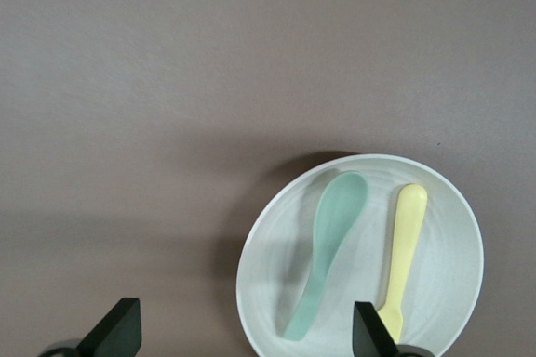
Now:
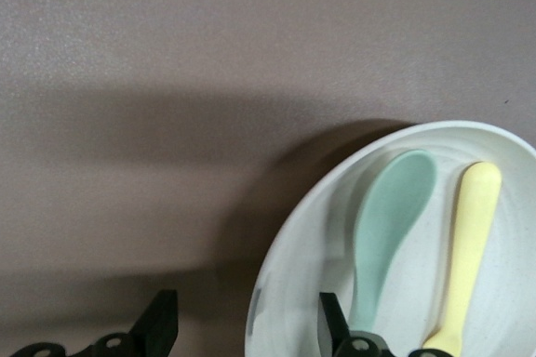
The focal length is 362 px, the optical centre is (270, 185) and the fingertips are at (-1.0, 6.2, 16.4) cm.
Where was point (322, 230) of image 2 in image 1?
[295, 221]
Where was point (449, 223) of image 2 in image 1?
[392, 225]
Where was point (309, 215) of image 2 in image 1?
[285, 208]
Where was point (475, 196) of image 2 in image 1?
[407, 207]
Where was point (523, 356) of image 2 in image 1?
[451, 334]
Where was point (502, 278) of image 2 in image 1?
[440, 274]
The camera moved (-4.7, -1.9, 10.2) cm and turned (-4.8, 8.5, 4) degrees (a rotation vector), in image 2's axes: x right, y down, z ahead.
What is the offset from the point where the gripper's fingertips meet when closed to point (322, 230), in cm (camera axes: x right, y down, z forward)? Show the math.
Match in image 1: (295, 221)
Lens distortion: small
With the camera's turn undone = (295, 221) rotated by (4.8, -8.5, -4) degrees = (243, 191)
Parallax in x = 243 - 322 = -79 px
Pixels from centre = 243 - 270 = -27 px
Depth = (focal length * move right - pixels from centre * move ahead) / parallax = (362 * (-4.7) - (-27) * 10.2) / (-79) = (-1701.4 - (-275.4)) / (-79) = -1426 / (-79) = 18.1 cm
Right of the camera = (x - centre x) * depth / focal length = (322 - 270) * 18.1 / 362 = 2.6 cm
Down from the camera = (y - centre y) * depth / focal length = (230 - 185) * 18.1 / 362 = 2.3 cm
Offset = (right, down, depth) - fingertips = (2.6, 2.3, 18.1) - (-1.0, 6.2, 16.4) = (3.6, -3.9, 1.7) cm
Between the fingers? no
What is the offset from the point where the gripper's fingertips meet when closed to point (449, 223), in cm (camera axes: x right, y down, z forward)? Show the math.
Match in image 1: (392, 225)
Lens distortion: small
With the camera's turn undone = (392, 225) rotated by (4.8, -8.5, -4) degrees = (336, 187)
Parallax in x = 336 - 449 = -113 px
Pixels from centre = 336 - 270 = 66 px
Depth = (focal length * move right - pixels from centre * move ahead) / parallax = (362 * (-4.7) - 66 * 10.2) / (-113) = (-1701.4 - 673.2) / (-113) = -2374.6 / (-113) = 21.0 cm
Right of the camera = (x - centre x) * depth / focal length = (449 - 270) * 21.0 / 362 = 10.4 cm
Down from the camera = (y - centre y) * depth / focal length = (223 - 185) * 21.0 / 362 = 2.2 cm
Offset = (right, down, depth) - fingertips = (10.4, 2.2, 21.0) - (-1.0, 6.2, 16.4) = (11.4, -4.0, 4.6) cm
Between the fingers? no
